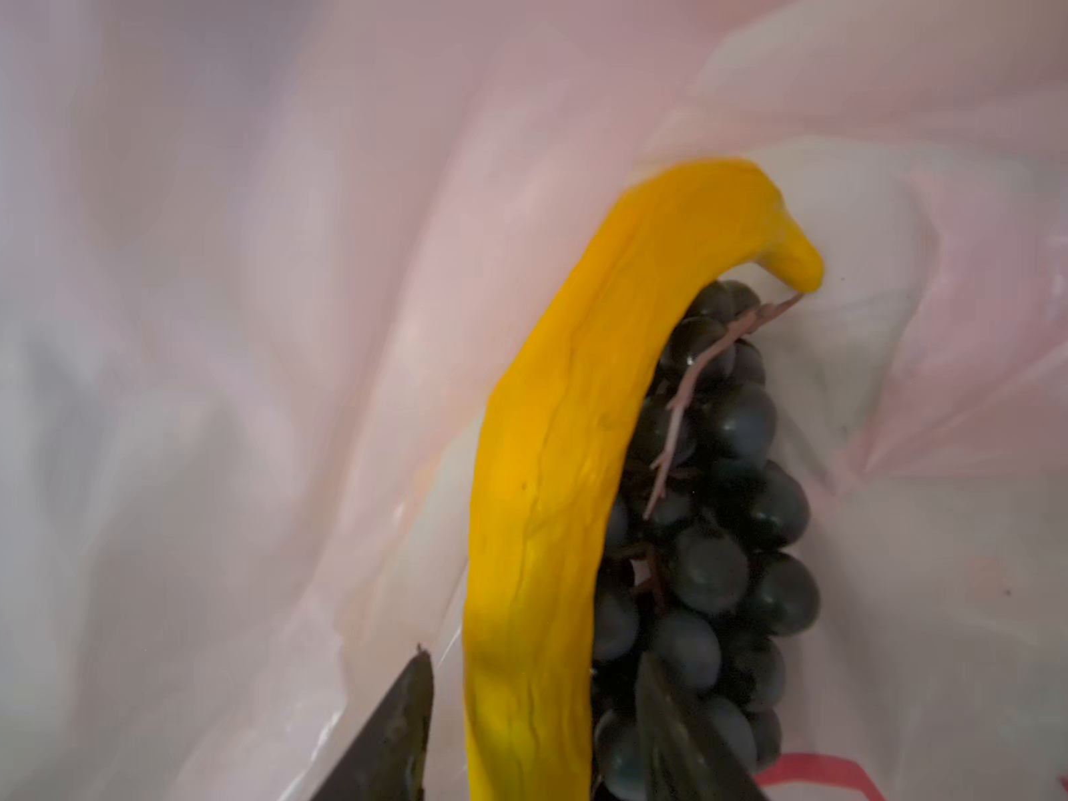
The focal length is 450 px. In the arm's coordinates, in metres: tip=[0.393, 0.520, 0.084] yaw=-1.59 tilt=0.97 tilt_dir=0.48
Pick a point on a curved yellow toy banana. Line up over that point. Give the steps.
Curved yellow toy banana: pixel (536, 757)
Going straight down, the gripper lands at: (538, 675)
Gap right in the image ≈ 0.004 m
Gap up in the image ≈ -0.011 m
Image right, in the arm's axes = (cos(yaw), sin(yaw)) = (cos(-1.59), sin(-1.59)) = (-0.019, -1.000)
Image up, in the arm's axes = (-sin(yaw), cos(yaw)) = (1.000, -0.019)
Move = gap right · image right + gap up · image up = 0.004 · (-0.019, -1.000) + (-0.011) · (1.000, -0.019) = (-0.011, -0.004) m
Target = tip + move = (0.393, 0.520) + (-0.011, -0.004) = (0.382, 0.516) m
Distance to move = √((-0.011)² + (-0.004)²) = 0.012 m
Lined up before moving (within 0.02 m)? 0.012 < 0.02, so yes
